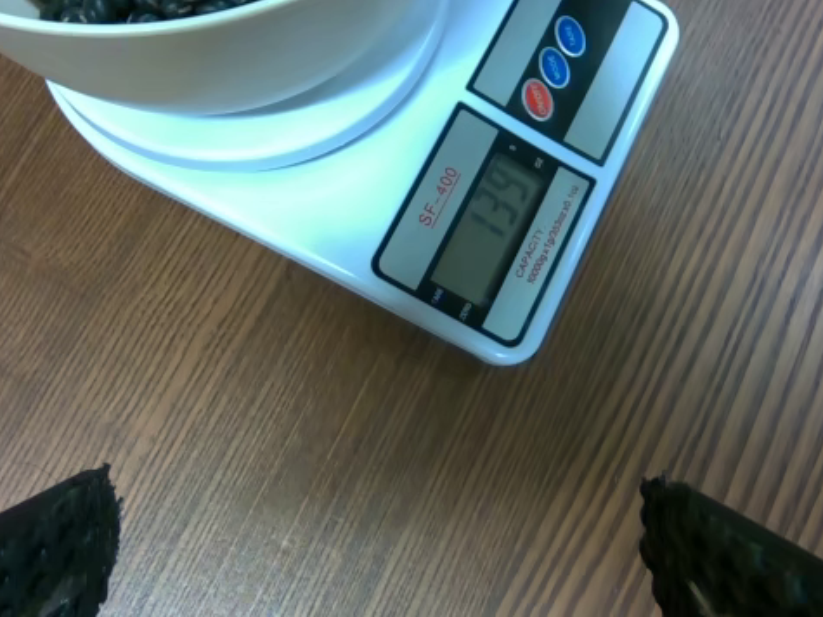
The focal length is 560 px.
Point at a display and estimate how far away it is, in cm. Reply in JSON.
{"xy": [489, 233], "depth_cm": 18.8}
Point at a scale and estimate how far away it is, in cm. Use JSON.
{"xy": [420, 177], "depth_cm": 18.7}
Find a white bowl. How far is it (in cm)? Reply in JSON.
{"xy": [227, 61], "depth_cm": 11.8}
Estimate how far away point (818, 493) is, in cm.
19.6
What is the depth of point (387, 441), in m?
0.193
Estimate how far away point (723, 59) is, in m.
0.226
